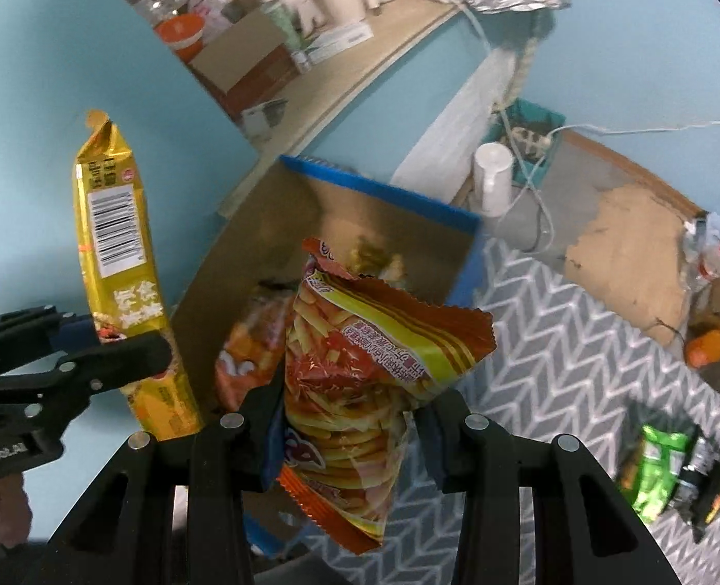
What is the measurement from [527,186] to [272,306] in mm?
1044

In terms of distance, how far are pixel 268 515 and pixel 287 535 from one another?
27 millimetres

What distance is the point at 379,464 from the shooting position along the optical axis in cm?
8.5

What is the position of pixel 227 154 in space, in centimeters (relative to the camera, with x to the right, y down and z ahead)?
(-18.3, -18.9, 38.3)

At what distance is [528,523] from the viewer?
209mm

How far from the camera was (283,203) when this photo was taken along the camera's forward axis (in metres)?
0.34

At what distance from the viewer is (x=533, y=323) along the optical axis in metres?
0.28

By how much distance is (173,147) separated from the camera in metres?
0.32

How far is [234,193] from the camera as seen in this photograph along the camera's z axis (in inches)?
16.45

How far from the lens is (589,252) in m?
0.89

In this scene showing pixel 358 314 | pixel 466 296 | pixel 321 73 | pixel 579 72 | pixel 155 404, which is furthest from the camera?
pixel 579 72

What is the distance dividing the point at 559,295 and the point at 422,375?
270 mm

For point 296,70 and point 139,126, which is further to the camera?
point 296,70

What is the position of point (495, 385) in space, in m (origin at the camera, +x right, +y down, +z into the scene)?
(0.126, 0.087, 0.269)

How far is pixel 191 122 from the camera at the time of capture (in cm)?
31.5

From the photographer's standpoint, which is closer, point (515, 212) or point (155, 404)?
point (155, 404)

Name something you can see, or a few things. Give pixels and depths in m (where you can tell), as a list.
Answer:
- gold pack [115, 269]: 0.095 m
- dark bag [707, 475]
- white cup [494, 176]: 0.830 m
- green bag [656, 470]
- grey chevron cloth [573, 341]: 0.254 m

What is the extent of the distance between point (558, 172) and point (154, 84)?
4.247 ft
